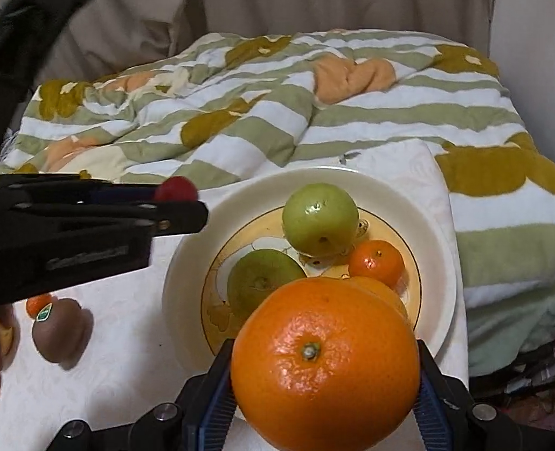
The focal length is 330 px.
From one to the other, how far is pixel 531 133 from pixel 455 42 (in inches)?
15.84

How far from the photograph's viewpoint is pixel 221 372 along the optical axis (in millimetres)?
90

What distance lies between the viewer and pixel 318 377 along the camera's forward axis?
7.4 cm

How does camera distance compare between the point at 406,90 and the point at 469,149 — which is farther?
the point at 406,90

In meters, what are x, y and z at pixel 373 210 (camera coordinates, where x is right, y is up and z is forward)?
(0.076, 0.012, 0.257)

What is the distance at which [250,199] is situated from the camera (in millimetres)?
279

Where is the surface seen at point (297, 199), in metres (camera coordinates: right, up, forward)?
(0.014, 0.019, 0.232)

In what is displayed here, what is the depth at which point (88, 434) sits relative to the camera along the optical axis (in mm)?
61

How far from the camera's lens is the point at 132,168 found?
744 mm

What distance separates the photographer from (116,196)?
7.07 inches

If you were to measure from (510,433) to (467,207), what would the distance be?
1.289 feet

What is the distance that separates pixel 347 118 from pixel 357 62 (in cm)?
25.7

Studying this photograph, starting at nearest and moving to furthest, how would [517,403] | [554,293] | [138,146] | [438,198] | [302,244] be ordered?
[302,244] → [438,198] → [554,293] → [517,403] → [138,146]

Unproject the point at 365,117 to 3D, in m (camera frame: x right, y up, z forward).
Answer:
(0.184, 0.239, 0.679)

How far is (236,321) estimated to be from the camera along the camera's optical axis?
0.755ft

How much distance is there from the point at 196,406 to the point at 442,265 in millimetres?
175

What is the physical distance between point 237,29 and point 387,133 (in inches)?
37.68

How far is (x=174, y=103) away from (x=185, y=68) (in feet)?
0.863

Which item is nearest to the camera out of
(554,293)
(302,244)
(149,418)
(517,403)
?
(149,418)

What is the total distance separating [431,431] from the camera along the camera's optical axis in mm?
68

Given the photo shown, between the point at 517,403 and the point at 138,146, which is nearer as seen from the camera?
the point at 517,403

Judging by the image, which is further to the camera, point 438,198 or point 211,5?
point 211,5

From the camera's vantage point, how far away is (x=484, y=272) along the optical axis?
35.7cm
